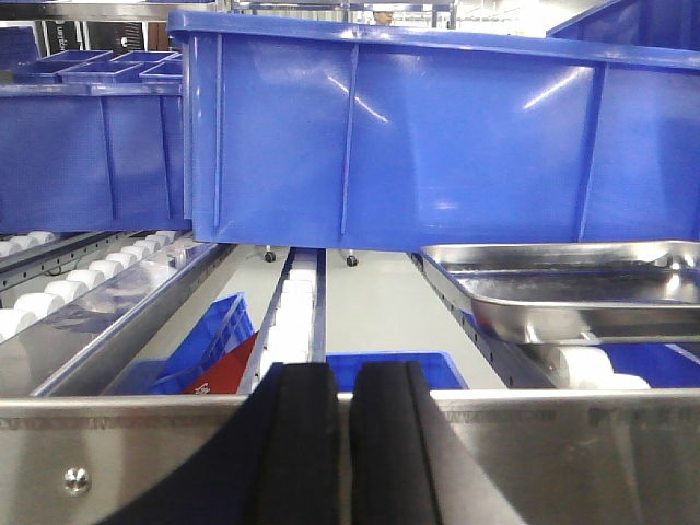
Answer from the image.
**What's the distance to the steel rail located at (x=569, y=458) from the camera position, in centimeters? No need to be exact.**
The steel rail located at (x=569, y=458) sits about 19 centimeters away.

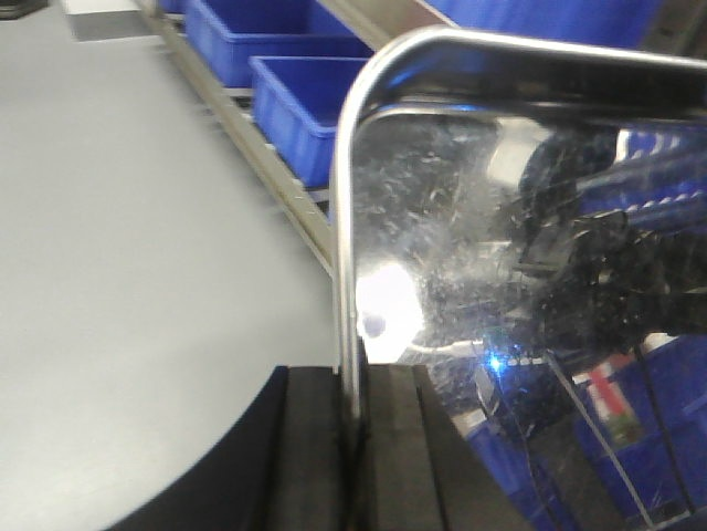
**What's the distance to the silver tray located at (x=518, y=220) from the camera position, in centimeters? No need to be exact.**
The silver tray located at (x=518, y=220) sits about 20 centimeters away.

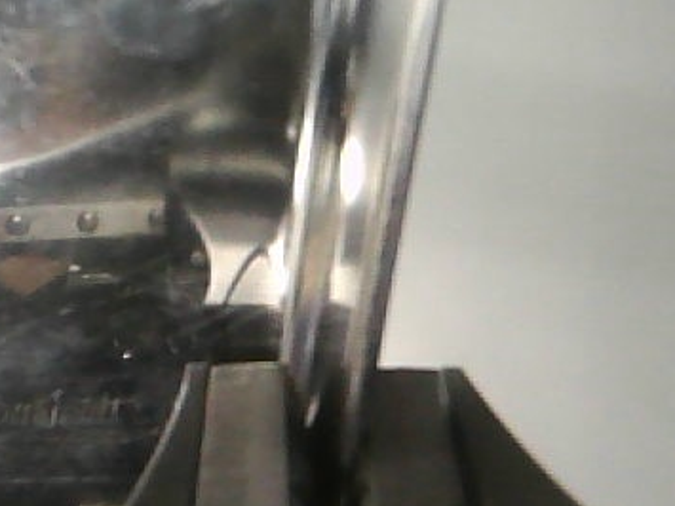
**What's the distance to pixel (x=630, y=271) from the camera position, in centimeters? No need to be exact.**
Pixel (x=630, y=271) sits about 104 centimeters away.

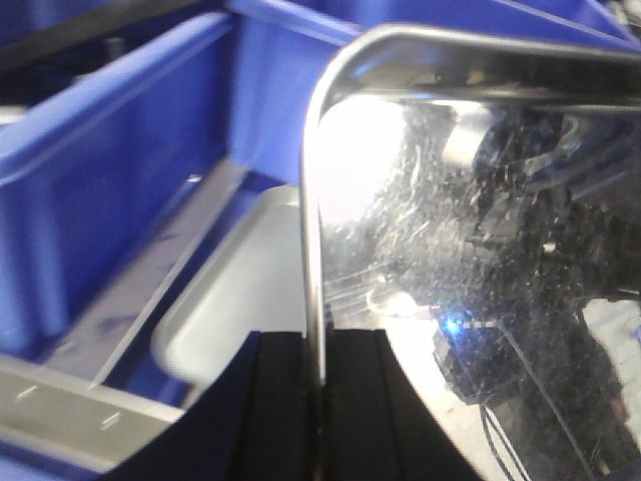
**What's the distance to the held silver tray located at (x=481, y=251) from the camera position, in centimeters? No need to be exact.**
The held silver tray located at (x=481, y=251) sits about 19 centimeters away.

